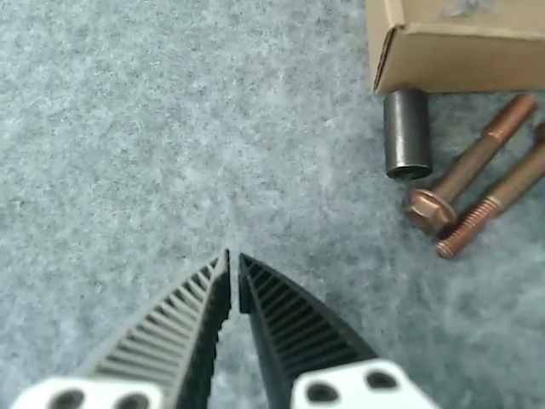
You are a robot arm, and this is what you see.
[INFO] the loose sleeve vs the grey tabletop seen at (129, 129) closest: the loose sleeve
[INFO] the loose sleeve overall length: 0.036 m
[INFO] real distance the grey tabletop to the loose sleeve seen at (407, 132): 0.124 m
